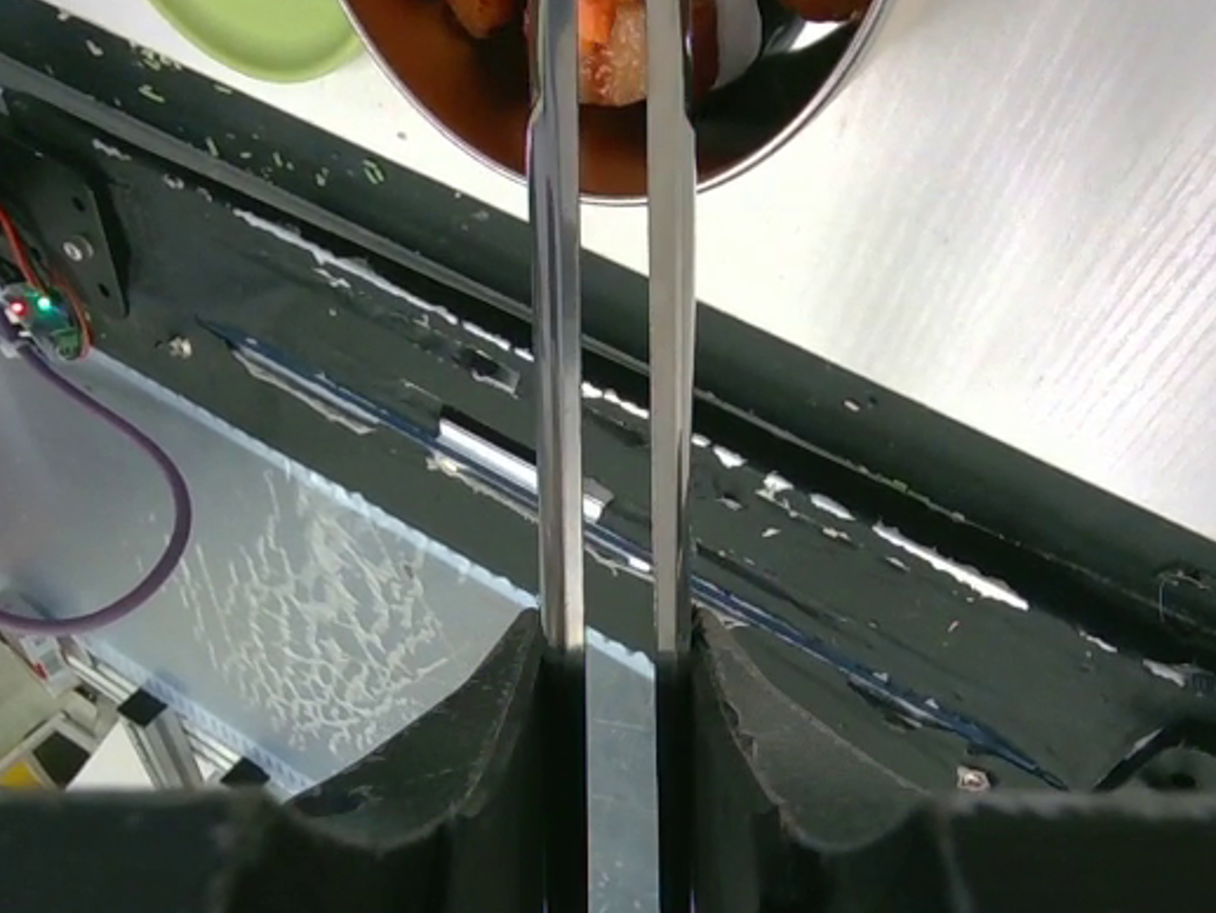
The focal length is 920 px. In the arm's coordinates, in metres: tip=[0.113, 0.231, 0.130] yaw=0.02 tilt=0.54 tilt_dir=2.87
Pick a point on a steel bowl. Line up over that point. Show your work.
Steel bowl: at (459, 78)
Spot straight below the gripper: (865, 294)
Gap right in the image ≈ -0.075 m
Gap up in the image ≈ 0.055 m
Image right, in the arm's axes = (cos(yaw), sin(yaw)) = (cos(0.02), sin(0.02)) = (1.000, 0.020)
Image up, in the arm's axes = (-sin(yaw), cos(yaw)) = (-0.020, 1.000)
Move = gap right × image right + gap up × image up = -0.075 × (1.000, 0.020) + 0.055 × (-0.020, 1.000) = (-0.076, 0.053) m
New position = tip + move = (0.113, 0.231) + (-0.076, 0.053) = (0.037, 0.284) m
Length of the move = √((-0.076)² + 0.053²) = 0.093 m
Lined up already (within 0.02 m)? 0.093 ≥ 0.02, so no
